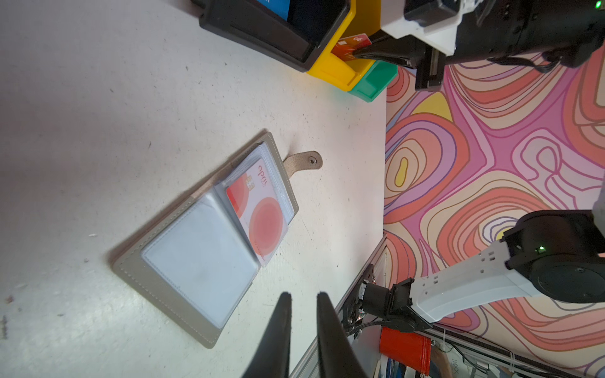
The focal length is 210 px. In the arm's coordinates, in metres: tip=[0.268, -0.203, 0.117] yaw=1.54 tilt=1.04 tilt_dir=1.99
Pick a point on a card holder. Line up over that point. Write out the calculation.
Card holder: at (181, 281)
Spot straight below the gripper: (180, 257)
Offset right in the image: about 0.001 m
Offset up in the image: about -0.017 m
Image right, in the arm's axes = (cos(yaw), sin(yaw)) = (cos(1.54), sin(1.54)) = (0.031, 1.000)
Image up, in the arm's axes = (-sin(yaw), cos(yaw)) = (-1.000, 0.031)
Move = offset right * image right + offset up * image up = 0.001 * (0.031, 1.000) + (-0.017) * (-1.000, 0.031) = (0.017, 0.000) m
Target = tip + move = (0.268, -0.203) + (0.017, 0.000) = (0.285, -0.203) m
Length of the move = sqrt(0.017^2 + 0.000^2) = 0.017 m
Already lined up (within 0.02 m)? 0.017 < 0.02, so yes
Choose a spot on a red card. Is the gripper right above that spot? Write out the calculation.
Red card: at (349, 43)
Spot straight below the gripper: (180, 257)
Offset right in the image: about 0.176 m
Offset up in the image: about 0.195 m
Image right, in the arm's axes = (cos(yaw), sin(yaw)) = (cos(1.54), sin(1.54)) = (0.031, 1.000)
Image up, in the arm's axes = (-sin(yaw), cos(yaw)) = (-1.000, 0.031)
Move = offset right * image right + offset up * image up = 0.176 * (0.031, 1.000) + 0.195 * (-1.000, 0.031) = (-0.190, 0.182) m
Target = tip + move = (0.268, -0.203) + (-0.190, 0.182) = (0.078, -0.021) m
Length of the move = sqrt((-0.190)^2 + 0.182^2) = 0.263 m
Lined up (within 0.02 m)? 0.263 >= 0.02, so no
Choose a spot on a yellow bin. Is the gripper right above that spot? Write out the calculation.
Yellow bin: at (343, 74)
Spot straight below the gripper: (180, 257)
Offset right in the image: about 0.200 m
Offset up in the image: about 0.174 m
Image right, in the arm's axes = (cos(yaw), sin(yaw)) = (cos(1.54), sin(1.54)) = (0.031, 1.000)
Image up, in the arm's axes = (-sin(yaw), cos(yaw)) = (-1.000, 0.031)
Move = offset right * image right + offset up * image up = 0.200 * (0.031, 1.000) + 0.174 * (-1.000, 0.031) = (-0.168, 0.205) m
Target = tip + move = (0.268, -0.203) + (-0.168, 0.205) = (0.100, 0.002) m
Length of the move = sqrt((-0.168)^2 + 0.205^2) = 0.265 m
Lined up (within 0.02 m)? 0.265 >= 0.02, so no
